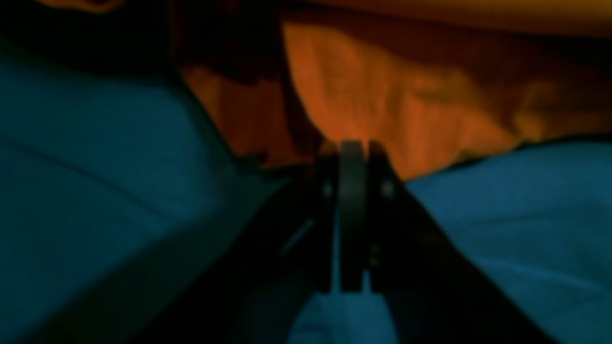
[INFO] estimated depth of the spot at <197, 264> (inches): 6.5
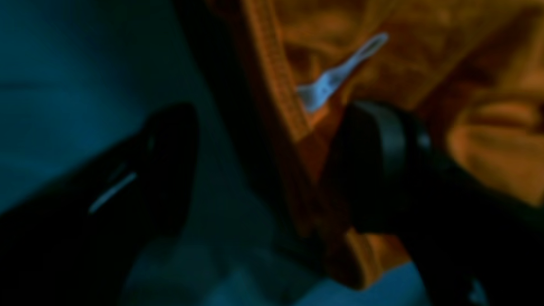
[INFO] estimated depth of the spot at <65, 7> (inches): 4.1
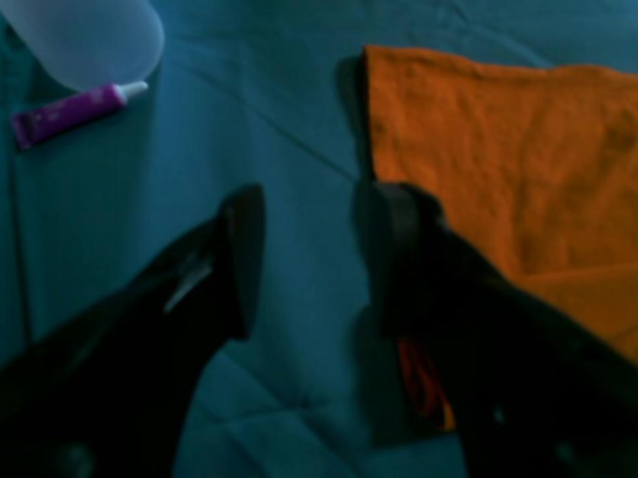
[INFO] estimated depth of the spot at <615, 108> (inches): 10.4
